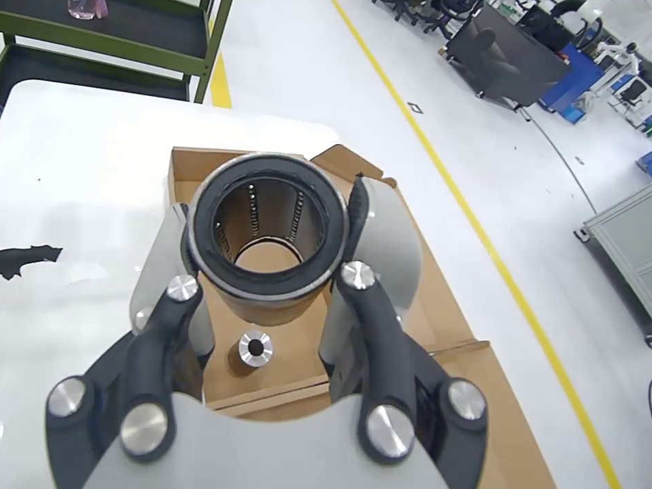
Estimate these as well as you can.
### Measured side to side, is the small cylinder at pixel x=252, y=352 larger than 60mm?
no

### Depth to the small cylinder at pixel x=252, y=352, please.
around 348mm

